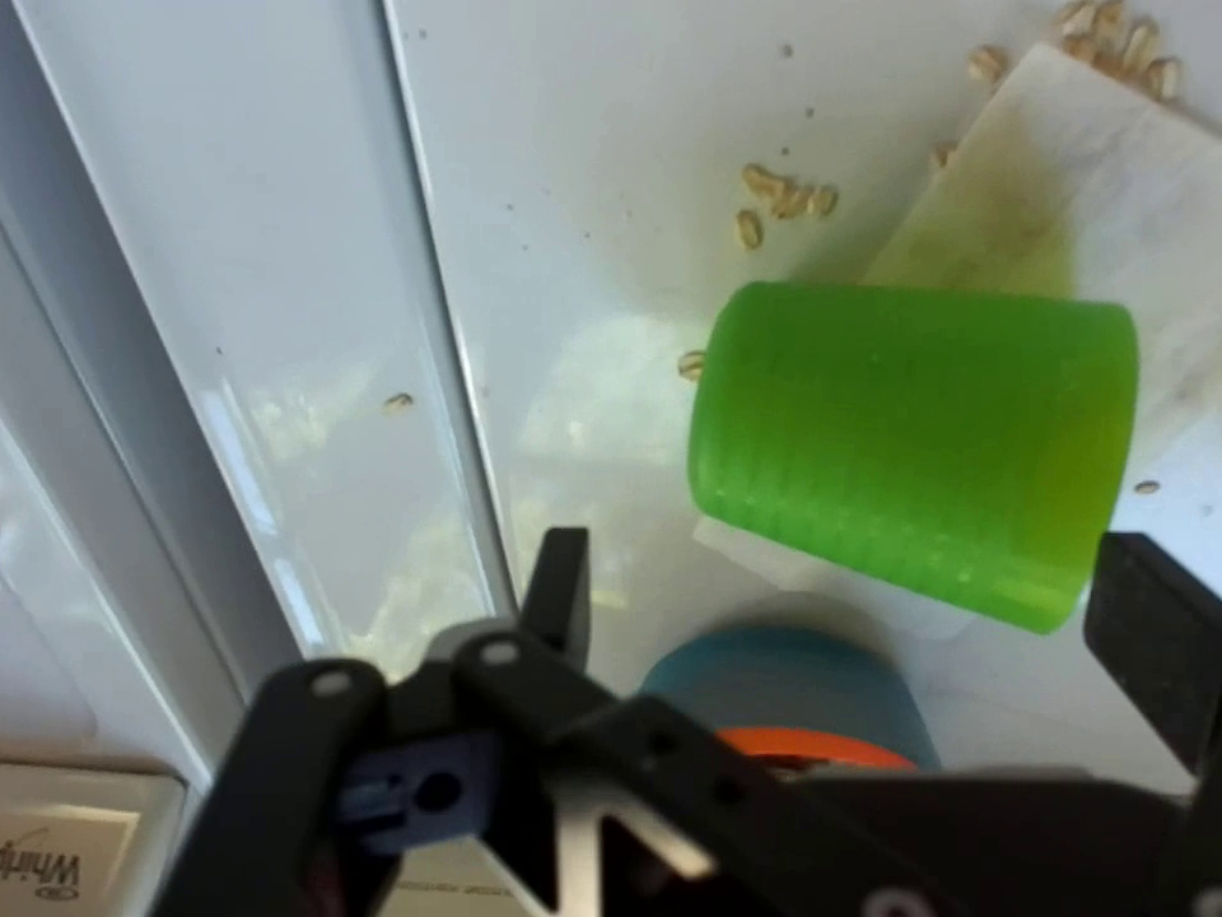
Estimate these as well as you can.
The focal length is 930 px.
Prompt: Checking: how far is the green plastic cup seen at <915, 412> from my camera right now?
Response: 18.1 cm

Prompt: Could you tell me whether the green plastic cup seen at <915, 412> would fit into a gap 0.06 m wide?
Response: Nope

